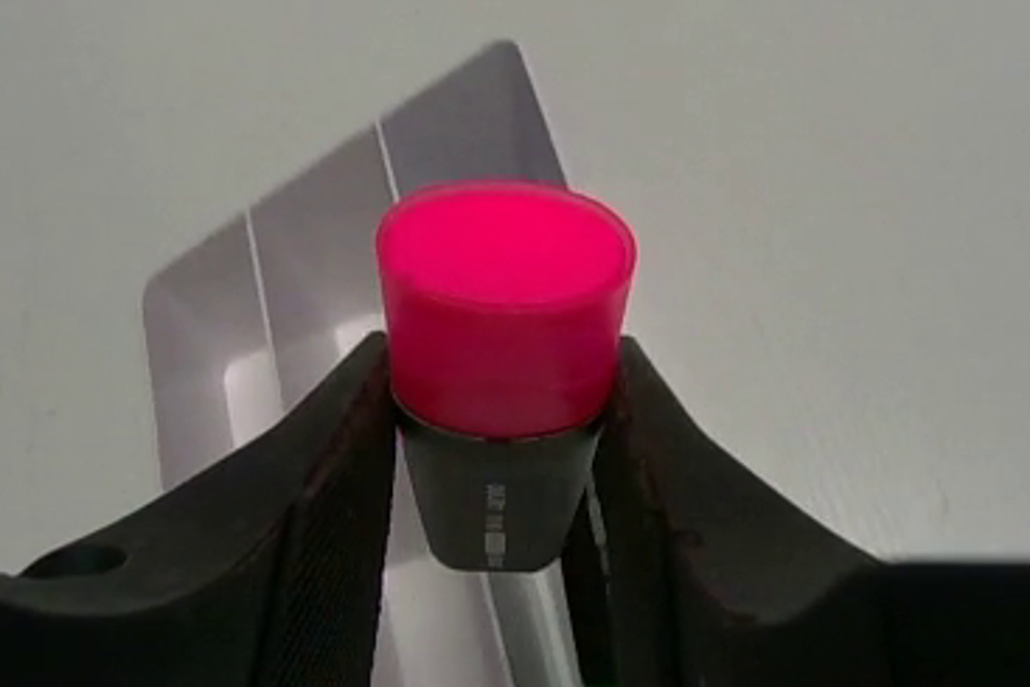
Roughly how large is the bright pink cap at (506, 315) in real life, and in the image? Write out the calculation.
True size ≈ 2.9 cm
Edge pixels: (506, 183), (506, 436)
Size in the image = 436 - 183 = 253 px
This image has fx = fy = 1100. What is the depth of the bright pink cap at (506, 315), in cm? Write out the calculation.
Distance from the camera = focal length · true size / size in the image = 1100 · 2.9 / 253 = 12.6 cm
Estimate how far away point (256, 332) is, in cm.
41.3
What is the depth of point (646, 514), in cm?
9.0
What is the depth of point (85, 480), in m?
0.41
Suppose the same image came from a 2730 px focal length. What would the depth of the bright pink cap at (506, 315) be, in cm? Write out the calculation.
Distance from the camera = focal length · true size / size in the image = 2730 · 2.9 / 253 = 31.3 cm
